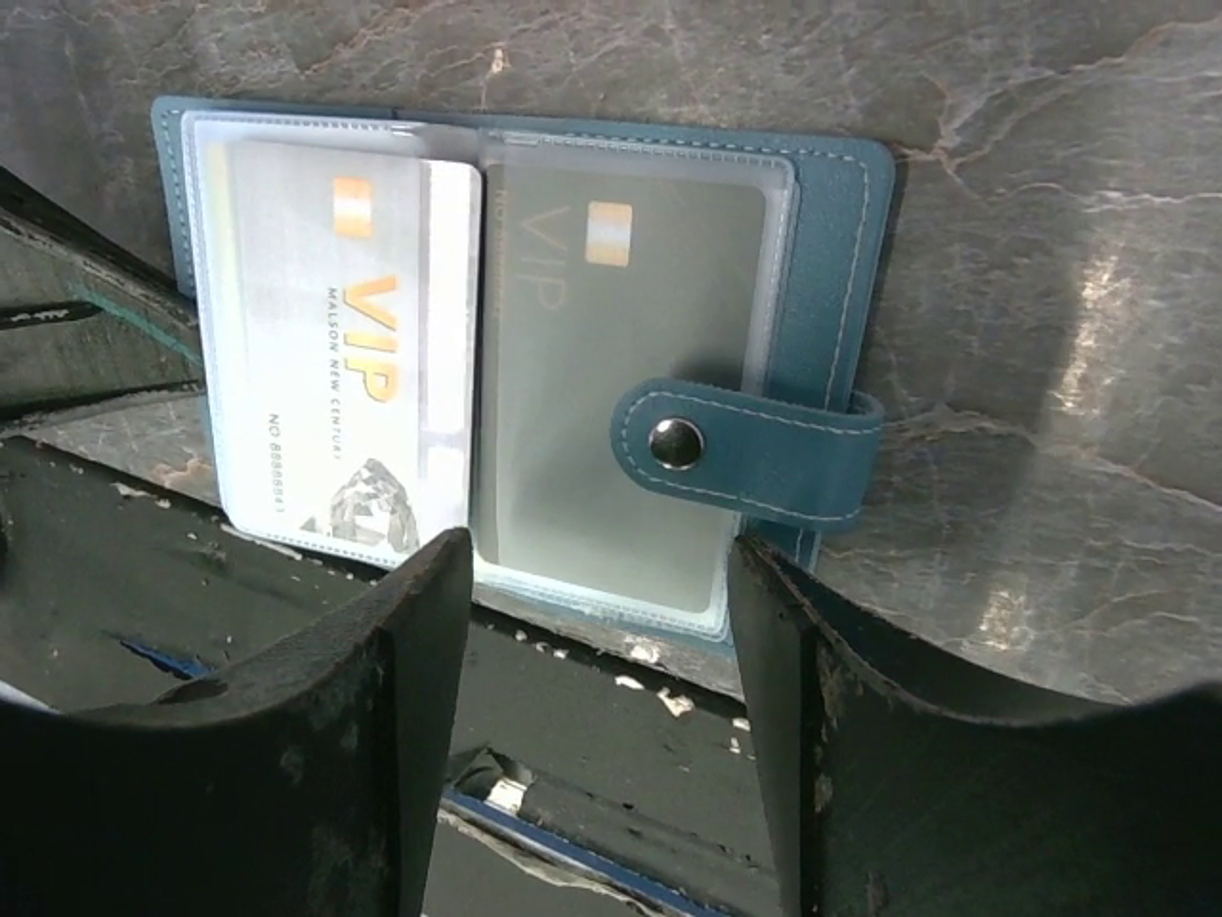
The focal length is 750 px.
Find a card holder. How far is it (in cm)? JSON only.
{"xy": [669, 415], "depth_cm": 13.1}
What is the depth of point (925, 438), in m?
0.134
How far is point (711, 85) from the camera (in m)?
0.130
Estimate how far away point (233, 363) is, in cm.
17.1
